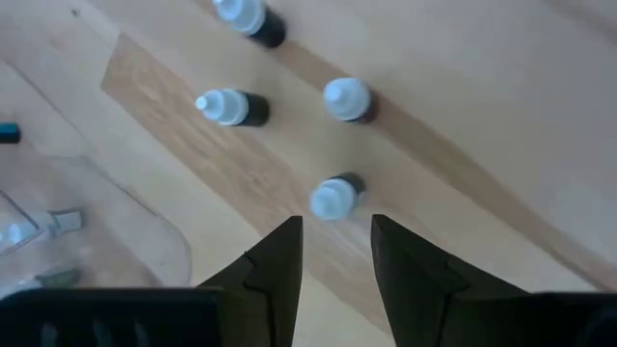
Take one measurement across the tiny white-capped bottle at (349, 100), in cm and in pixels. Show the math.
Real size ≈ 1.7 cm
Opposite edges: (349, 78), (349, 120)
Size in the image = 120 - 78 = 42 px
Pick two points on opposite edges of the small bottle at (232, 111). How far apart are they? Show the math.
Real size ≈ 1.8 cm
Opposite edges: (232, 125), (233, 90)
Size in the image = √((233 - 232)² + (125 - 90)²) = 35 px
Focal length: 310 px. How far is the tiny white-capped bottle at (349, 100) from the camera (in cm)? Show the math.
Distance from the camera = focal length × real size / size in the image = 310 × 1.7 / 42 = 12.5 cm
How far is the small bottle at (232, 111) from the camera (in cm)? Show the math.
Distance from the camera = focal length × real size / size in the image = 310 × 1.8 / 35 = 15.9 cm
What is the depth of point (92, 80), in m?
0.24
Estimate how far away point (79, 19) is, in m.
0.24
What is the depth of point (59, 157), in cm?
26.0
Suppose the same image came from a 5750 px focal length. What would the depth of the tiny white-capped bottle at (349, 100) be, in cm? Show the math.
Distance from the camera = focal length × real size / size in the image = 5750 × 1.7 / 42 = 232.7 cm
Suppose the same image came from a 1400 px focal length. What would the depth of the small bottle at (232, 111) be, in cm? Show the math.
Distance from the camera = focal length × real size / size in the image = 1400 × 1.8 / 35 = 72.0 cm
